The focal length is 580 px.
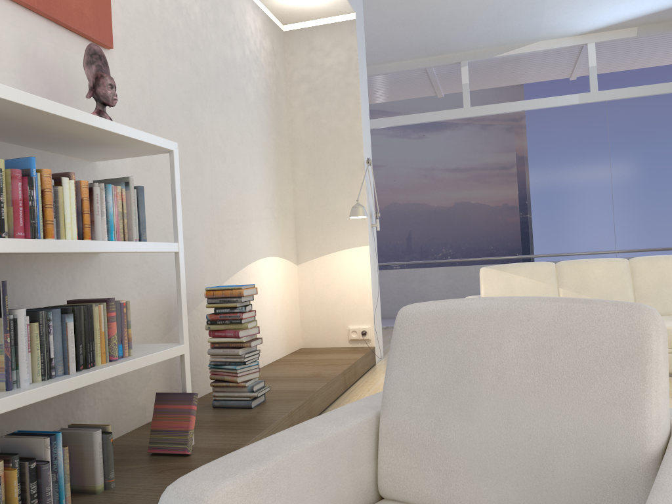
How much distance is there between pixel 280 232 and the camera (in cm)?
515

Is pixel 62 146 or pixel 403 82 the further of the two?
pixel 403 82

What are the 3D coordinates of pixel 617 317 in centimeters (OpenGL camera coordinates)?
(60, -14, -123)

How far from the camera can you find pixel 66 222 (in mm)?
2064

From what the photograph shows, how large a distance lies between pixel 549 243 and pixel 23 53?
638 centimetres

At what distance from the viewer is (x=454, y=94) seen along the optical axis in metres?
14.1

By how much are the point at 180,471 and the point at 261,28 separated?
387cm

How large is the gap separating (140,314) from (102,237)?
980 millimetres

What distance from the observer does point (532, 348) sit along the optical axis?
1.29 metres

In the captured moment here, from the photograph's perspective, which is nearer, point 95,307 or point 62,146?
point 95,307

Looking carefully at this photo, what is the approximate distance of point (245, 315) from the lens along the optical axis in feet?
11.0

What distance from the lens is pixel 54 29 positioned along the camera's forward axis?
8.58 ft

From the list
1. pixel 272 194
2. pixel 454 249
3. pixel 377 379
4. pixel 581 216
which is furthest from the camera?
pixel 454 249

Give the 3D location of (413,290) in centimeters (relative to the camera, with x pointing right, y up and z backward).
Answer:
(118, -59, -893)

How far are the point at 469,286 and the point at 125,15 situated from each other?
261 inches

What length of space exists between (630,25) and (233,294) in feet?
20.5

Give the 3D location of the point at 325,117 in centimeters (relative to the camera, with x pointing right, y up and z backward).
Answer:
(-10, 126, -544)

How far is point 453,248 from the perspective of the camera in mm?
13379

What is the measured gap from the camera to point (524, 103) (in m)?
7.41

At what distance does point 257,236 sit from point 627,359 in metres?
3.70

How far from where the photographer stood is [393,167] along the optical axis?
12813mm

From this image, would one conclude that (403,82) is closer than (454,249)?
Yes

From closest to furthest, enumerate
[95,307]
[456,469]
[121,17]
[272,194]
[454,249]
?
[456,469] < [95,307] < [121,17] < [272,194] < [454,249]
